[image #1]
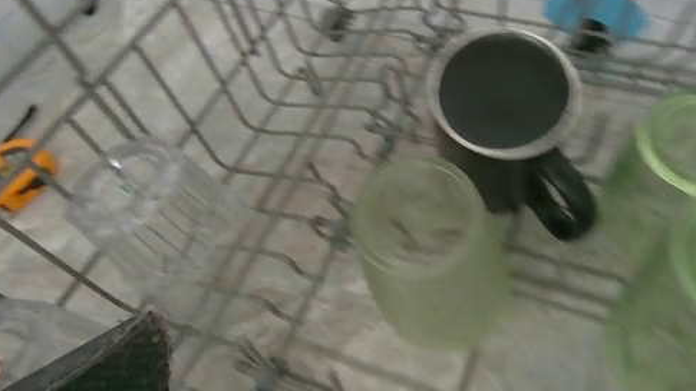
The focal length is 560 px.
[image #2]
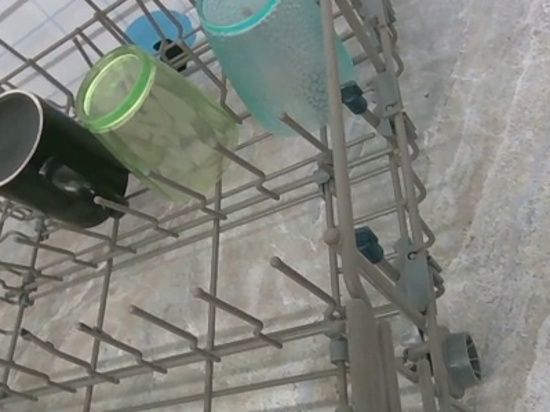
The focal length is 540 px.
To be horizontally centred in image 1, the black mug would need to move left.
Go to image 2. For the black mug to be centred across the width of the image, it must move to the right.
